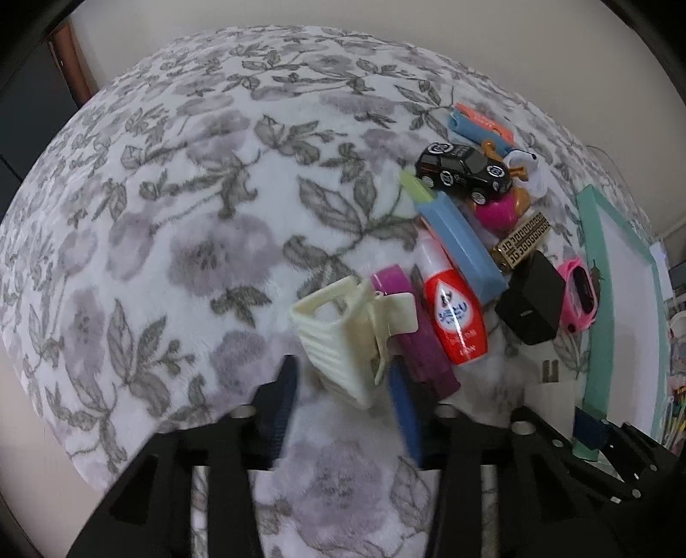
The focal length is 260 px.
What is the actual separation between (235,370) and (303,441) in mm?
53

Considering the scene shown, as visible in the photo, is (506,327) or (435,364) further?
(506,327)

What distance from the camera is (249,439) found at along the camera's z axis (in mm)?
68

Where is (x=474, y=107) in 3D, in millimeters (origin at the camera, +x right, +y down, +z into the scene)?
(164, -231, 233)

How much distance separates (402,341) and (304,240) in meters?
0.082

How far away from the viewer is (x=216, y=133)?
18.1cm

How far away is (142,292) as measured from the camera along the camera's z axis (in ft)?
0.445

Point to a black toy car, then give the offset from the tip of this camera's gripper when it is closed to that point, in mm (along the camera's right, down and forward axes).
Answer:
[463,172], offset (80, -114, 15)

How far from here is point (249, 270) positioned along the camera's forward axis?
0.148m

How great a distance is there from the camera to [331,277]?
15.1 cm

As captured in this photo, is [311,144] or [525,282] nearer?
[525,282]

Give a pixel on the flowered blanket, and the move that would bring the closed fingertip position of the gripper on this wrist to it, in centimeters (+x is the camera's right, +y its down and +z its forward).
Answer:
[172, 215], offset (-12.1, -9.1, 2.3)

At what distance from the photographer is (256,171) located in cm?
17.0

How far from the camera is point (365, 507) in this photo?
112mm

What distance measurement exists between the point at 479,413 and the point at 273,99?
31.4 cm

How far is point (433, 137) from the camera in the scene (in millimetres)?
201

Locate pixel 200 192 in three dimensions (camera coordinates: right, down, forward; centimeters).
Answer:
(-10.3, -7.3, 16.1)

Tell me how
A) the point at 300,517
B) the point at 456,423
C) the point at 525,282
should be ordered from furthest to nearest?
the point at 525,282 > the point at 300,517 > the point at 456,423

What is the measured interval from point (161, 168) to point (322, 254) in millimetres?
166

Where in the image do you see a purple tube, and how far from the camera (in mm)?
[420,344], 135 mm
